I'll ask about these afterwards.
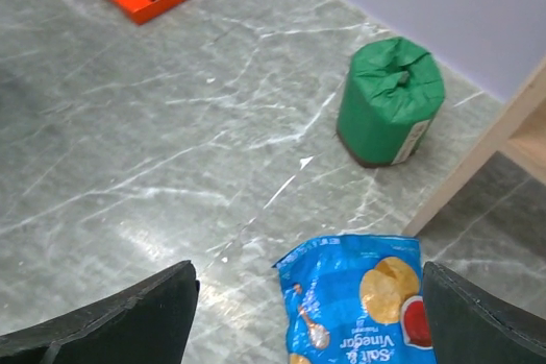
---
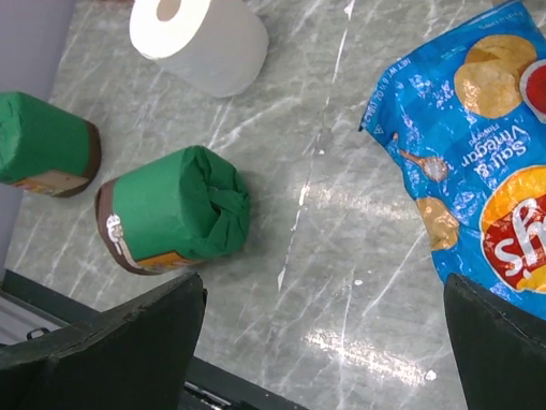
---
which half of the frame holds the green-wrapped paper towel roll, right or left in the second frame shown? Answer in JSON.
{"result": "left"}

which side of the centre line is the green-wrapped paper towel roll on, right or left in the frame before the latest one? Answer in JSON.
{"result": "right"}

